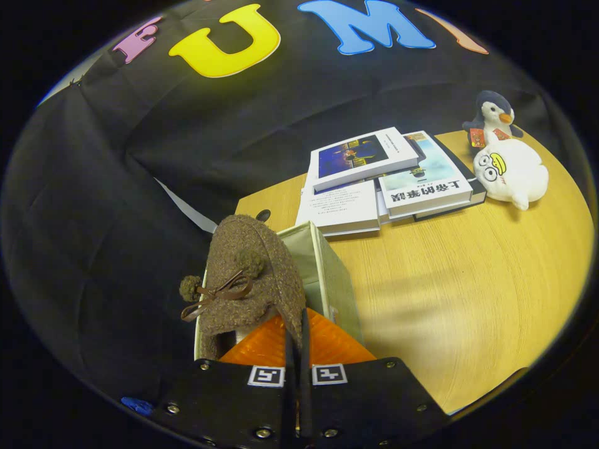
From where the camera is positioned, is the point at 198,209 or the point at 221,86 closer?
the point at 221,86

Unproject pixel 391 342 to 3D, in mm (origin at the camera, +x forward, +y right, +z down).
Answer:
(230, 141, 205)

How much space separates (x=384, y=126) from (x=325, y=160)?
0.877ft

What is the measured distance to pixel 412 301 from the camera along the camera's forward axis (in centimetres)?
26.0

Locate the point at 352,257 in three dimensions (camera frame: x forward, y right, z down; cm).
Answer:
(37.0, 10.1, 7.1)

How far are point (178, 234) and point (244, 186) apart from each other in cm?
34.2

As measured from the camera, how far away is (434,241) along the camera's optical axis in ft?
1.001

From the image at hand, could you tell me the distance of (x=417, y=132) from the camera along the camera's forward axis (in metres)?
0.386

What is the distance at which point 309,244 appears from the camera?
0.260 meters

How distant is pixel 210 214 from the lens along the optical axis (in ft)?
2.616

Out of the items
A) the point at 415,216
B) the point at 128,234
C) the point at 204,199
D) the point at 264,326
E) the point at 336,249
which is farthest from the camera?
the point at 204,199

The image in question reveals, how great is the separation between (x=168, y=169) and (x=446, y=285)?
2.850 ft

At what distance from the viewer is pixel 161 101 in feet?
1.230

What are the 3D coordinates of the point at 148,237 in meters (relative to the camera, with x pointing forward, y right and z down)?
(0.569, -0.539, 0.053)

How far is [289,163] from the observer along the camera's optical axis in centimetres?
61.9

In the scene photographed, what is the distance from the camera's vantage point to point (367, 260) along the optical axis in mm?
349

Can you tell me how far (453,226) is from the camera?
0.981 ft

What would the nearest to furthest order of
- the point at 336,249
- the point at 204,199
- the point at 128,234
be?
1. the point at 336,249
2. the point at 128,234
3. the point at 204,199

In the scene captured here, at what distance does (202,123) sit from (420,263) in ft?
2.234

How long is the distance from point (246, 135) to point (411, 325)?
2.148ft

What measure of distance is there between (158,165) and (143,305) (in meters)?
0.584

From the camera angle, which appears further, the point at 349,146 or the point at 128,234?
the point at 128,234

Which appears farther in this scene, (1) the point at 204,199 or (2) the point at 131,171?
(1) the point at 204,199
